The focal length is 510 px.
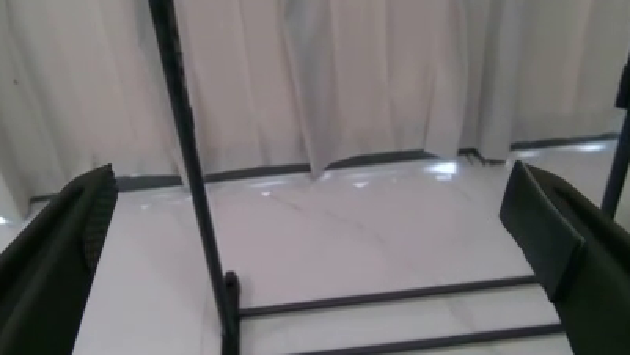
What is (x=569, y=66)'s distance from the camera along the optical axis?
61.81 inches

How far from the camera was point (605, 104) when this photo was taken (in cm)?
164.3

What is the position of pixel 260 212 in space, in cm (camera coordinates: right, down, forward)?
(-16.0, 10.3, 145.5)

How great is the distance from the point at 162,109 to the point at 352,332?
0.84 m

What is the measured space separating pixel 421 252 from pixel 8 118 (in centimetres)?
122.6

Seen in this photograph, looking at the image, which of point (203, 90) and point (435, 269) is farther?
point (203, 90)

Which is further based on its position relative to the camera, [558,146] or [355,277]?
[558,146]

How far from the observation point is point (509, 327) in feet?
3.39

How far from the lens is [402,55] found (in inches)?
60.58

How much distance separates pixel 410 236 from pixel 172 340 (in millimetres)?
644

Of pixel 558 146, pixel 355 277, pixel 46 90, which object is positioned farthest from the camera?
pixel 558 146

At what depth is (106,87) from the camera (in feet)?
4.72

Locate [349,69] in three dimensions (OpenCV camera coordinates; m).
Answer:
(0.100, -0.320, 1.539)

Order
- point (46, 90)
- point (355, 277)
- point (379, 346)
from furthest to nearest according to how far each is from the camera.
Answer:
point (46, 90) > point (355, 277) > point (379, 346)

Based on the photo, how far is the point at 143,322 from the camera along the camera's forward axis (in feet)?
3.59

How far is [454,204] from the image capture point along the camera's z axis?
1436 mm

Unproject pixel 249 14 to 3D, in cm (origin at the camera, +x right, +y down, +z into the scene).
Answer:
(-18.5, -45.2, 141.4)

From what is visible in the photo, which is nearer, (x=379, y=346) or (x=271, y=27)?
(x=379, y=346)

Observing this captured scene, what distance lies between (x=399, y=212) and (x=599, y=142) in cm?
75.2

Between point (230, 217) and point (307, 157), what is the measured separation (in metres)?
0.31

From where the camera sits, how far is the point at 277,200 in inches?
59.38

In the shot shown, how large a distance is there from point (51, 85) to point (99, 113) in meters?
0.16

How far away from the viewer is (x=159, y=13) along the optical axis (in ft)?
2.13
